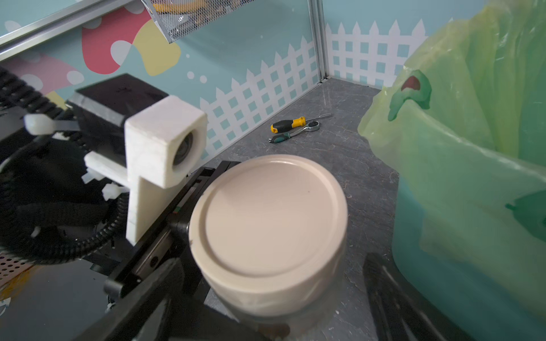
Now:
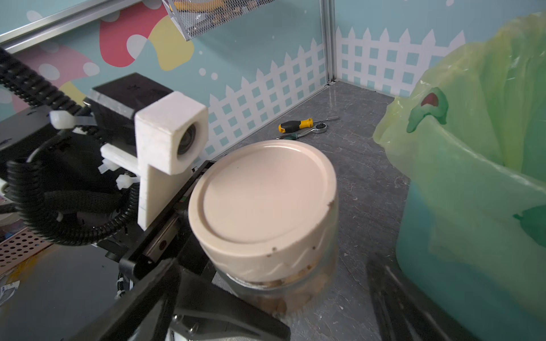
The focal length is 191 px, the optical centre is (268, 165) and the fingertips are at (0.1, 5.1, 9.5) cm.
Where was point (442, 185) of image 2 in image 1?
[429, 176]
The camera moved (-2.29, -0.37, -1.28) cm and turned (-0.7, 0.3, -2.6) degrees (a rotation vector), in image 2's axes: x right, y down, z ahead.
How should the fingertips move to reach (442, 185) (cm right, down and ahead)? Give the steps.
In image 1: (429, 176)
Lens distortion: small
With the camera's turn undone = (429, 176) rotated by (0.7, -0.3, 2.6) degrees = (427, 181)
Parallax in x = 427 - 442 = -15 px
Pixels from centre = 427 - 268 = 159 px
Depth = (focal length × move right - pixels from centre × move ahead) / parallax = (191 × (-2.29) - 159 × (-1.28)) / (-15) = (-437.39 - (-203.52)) / (-15) = -233.87 / (-15) = 15.6 cm
Right of the camera = (x - centre x) × depth / focal length = (442 - 268) × 15.6 / 191 = 14.2 cm
Down from the camera = (y - centre y) × depth / focal length = (185 - 165) × 15.6 / 191 = 1.6 cm
From the fingertips = (right, down, depth) - fingertips = (14.2, 1.6, 15.6) - (0.1, 5.1, 9.5) = (14.1, -3.5, 6.1) cm
Between the fingers? no
